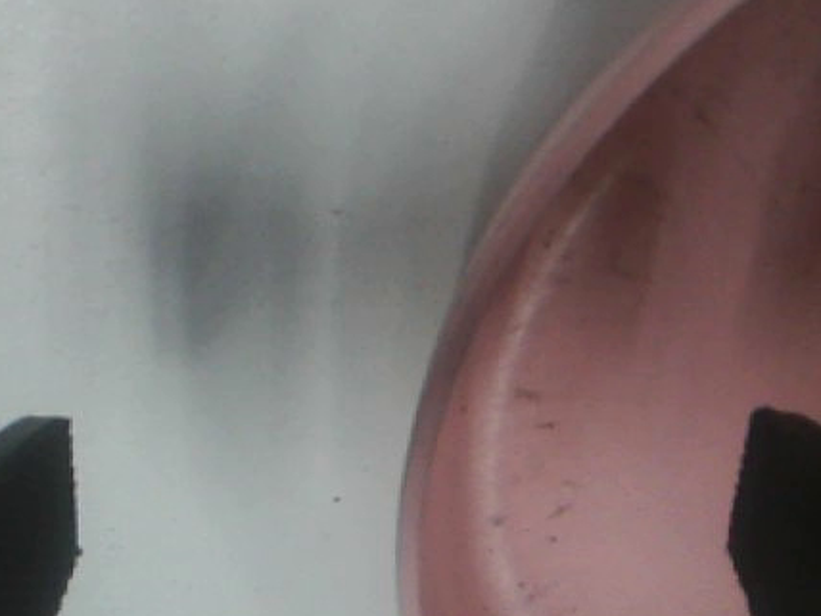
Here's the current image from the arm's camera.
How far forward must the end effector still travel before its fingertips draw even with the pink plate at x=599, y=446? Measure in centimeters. Around 2.9 centimeters to go.
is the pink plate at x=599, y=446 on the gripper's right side yes
